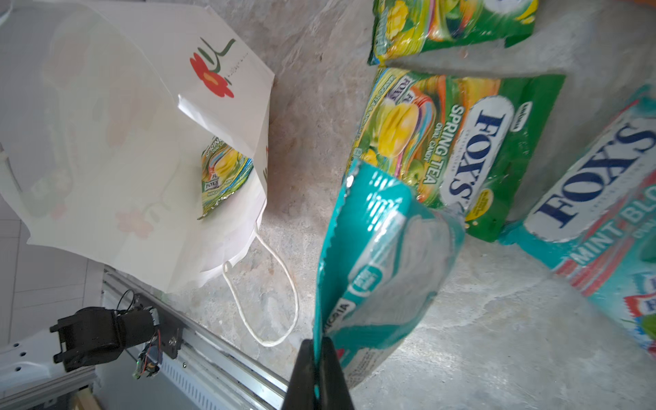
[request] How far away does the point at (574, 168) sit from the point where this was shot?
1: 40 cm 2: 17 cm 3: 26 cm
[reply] 2: 17 cm
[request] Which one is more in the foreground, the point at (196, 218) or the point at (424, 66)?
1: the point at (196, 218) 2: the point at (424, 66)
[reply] 2: the point at (424, 66)
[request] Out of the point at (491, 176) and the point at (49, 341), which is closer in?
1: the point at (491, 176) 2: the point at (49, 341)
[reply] 1: the point at (491, 176)
